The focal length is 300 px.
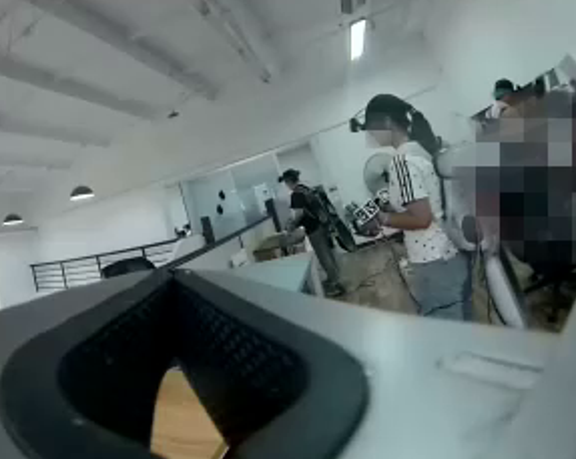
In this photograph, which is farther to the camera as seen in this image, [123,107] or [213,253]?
[123,107]

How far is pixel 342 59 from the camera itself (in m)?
5.323

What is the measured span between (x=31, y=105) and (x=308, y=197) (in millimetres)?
4577

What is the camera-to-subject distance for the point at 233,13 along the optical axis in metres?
2.806

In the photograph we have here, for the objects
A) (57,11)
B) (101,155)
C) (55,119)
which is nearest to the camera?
(57,11)

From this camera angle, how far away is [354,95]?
17.851 ft

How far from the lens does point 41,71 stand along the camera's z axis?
2.778 metres

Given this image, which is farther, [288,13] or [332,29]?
[332,29]

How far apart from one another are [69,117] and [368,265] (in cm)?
568.5

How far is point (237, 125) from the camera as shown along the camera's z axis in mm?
5678

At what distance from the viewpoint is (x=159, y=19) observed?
2753 millimetres

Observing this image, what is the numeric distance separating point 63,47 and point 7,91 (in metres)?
1.365

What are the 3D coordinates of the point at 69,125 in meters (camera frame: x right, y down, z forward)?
(-4.261, -1.882, 4.672)

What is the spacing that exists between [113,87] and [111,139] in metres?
2.106

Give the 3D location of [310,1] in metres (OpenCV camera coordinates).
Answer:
(0.502, -2.907, 3.362)

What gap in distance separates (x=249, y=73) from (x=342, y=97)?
1.834 m

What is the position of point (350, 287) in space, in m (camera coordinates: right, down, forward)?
(0.771, 0.723, 4.076)

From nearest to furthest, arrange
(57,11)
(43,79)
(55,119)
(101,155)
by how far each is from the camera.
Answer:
1. (57,11)
2. (43,79)
3. (55,119)
4. (101,155)

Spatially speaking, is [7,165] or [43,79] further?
[7,165]

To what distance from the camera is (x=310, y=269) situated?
95.82 inches

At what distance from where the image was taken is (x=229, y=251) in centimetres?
315.5

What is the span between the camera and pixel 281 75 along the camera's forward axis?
545.3 centimetres

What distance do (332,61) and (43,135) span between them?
583.0cm
